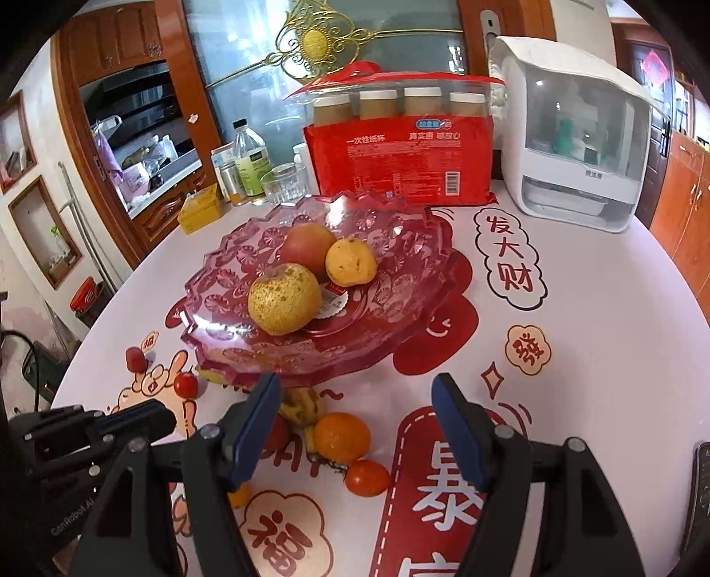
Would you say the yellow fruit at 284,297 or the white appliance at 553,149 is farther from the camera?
The white appliance.
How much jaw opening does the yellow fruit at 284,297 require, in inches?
~2.7 inches.
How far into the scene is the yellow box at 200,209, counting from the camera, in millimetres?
~514 millimetres.
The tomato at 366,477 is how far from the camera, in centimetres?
~15.1 centimetres.
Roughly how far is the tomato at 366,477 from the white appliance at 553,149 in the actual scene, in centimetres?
~51.1 centimetres.
